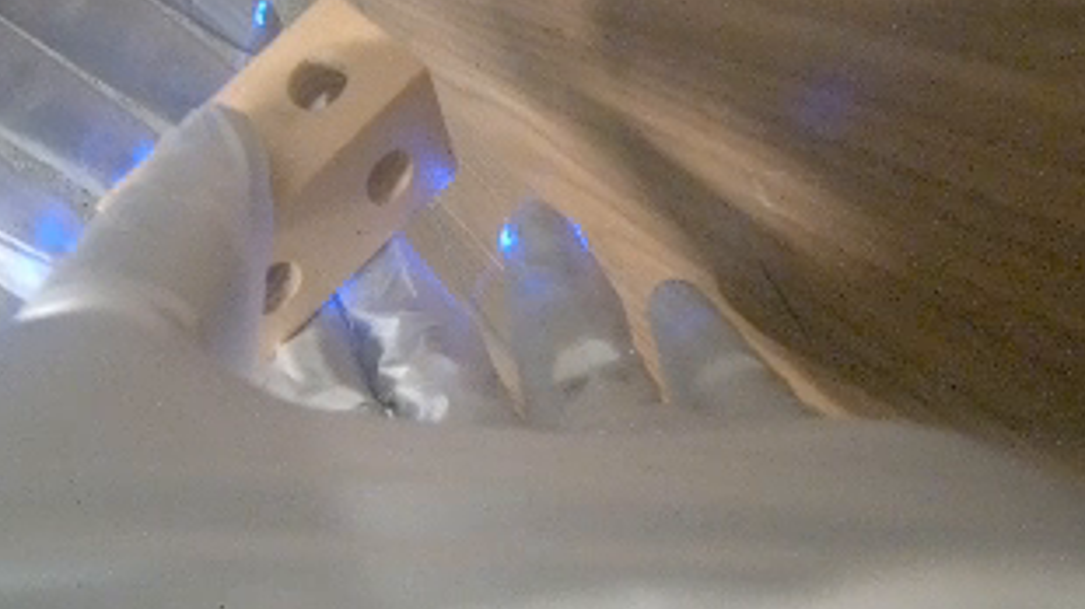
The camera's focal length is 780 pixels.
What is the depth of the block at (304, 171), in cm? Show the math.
True size: about 3.5 cm
Edges: (224, 91), (379, 246)
Size in pixels = sqrt((379 - 224)^2 + (246 - 91)^2) = 219 px
Depth = focal length * true size / size in pixels = 780 * 3.5 / 219 = 12.5 cm
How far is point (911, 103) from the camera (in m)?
0.12
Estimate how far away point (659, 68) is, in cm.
18.5
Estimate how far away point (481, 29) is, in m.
0.29
